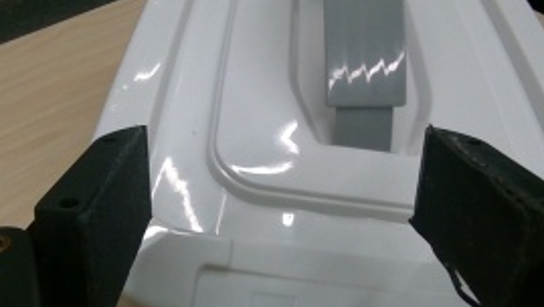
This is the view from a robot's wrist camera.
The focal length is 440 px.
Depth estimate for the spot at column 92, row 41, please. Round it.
36 cm.
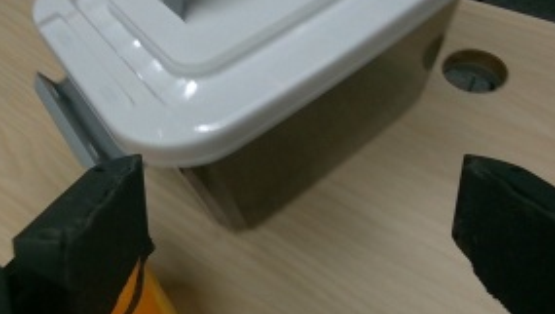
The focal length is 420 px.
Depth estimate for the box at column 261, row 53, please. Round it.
20 cm.
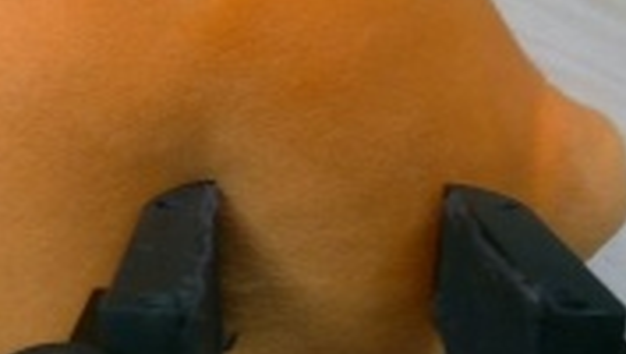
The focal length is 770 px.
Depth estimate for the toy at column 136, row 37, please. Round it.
9 cm.
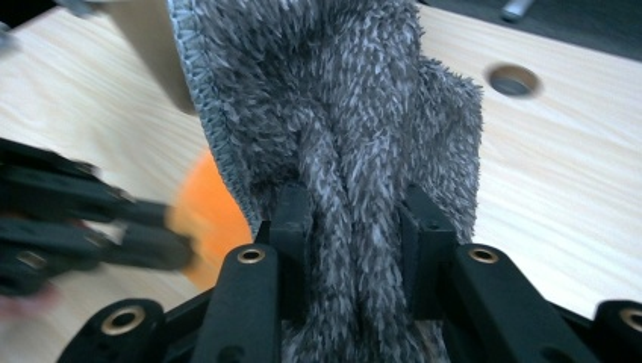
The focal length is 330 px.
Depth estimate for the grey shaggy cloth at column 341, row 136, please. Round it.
10 cm.
